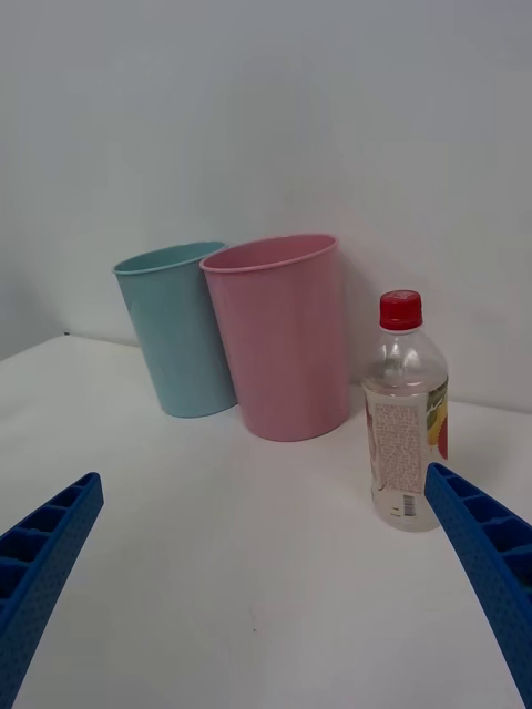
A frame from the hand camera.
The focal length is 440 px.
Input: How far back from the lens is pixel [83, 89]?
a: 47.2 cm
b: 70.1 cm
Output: b
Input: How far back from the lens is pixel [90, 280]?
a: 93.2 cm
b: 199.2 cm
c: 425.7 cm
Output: a
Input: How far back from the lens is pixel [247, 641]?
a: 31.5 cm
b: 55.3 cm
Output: a
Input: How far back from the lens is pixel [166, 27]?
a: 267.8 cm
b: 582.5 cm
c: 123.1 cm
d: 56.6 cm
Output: d
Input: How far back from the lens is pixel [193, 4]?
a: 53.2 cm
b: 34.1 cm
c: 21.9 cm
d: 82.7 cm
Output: a
